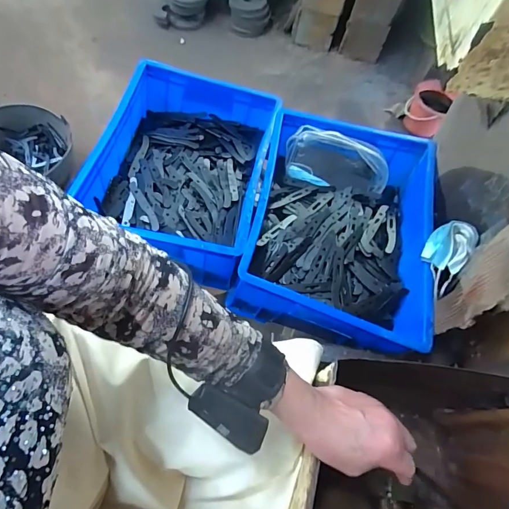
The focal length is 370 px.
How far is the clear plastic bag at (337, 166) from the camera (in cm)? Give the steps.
Endpoints: (285, 150), (388, 171)
Real span ~ 20.7 cm
Span in pixels = sqrt((388 - 285)**2 + (171 - 150)**2) = 105 px
Distance from the camera = focal length * real span / span in pixels = 370 * 20.7 / 105 = 72.9 cm
